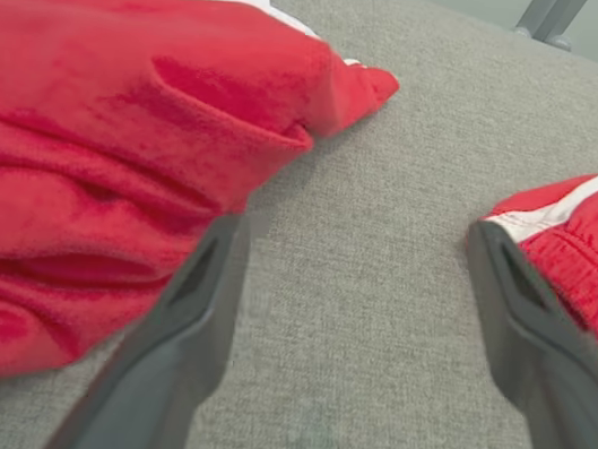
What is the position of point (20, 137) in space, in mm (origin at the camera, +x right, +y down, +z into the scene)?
(-61, -19, 125)

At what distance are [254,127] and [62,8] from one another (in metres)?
0.05

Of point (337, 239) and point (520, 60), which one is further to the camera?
point (520, 60)

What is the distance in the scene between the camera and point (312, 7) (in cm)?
27.3

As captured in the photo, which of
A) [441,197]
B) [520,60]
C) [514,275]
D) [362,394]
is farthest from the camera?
[520,60]

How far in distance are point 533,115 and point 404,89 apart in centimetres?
7.2

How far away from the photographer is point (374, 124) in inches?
8.87

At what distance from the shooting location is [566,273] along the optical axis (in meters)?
0.18

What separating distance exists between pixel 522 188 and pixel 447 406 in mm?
109

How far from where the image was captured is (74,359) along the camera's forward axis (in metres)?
0.14

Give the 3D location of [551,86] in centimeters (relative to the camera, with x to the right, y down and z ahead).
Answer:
(14.0, -7.7, 29.5)

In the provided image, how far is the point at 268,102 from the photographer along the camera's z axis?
133 millimetres

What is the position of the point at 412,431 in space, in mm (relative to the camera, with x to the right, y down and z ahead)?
(31, 57, 153)

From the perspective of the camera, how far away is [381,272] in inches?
7.11

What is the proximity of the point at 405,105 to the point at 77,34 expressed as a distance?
151mm

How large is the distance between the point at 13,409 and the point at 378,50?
212 millimetres

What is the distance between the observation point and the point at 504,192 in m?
0.22

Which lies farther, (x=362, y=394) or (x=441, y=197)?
(x=441, y=197)

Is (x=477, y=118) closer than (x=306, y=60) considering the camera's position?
No

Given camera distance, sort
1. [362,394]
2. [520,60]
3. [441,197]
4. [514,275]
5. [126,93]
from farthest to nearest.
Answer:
1. [520,60]
2. [441,197]
3. [362,394]
4. [126,93]
5. [514,275]

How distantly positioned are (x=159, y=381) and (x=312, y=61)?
0.09 meters

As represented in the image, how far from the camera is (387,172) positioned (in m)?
0.21

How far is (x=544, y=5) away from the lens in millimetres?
616
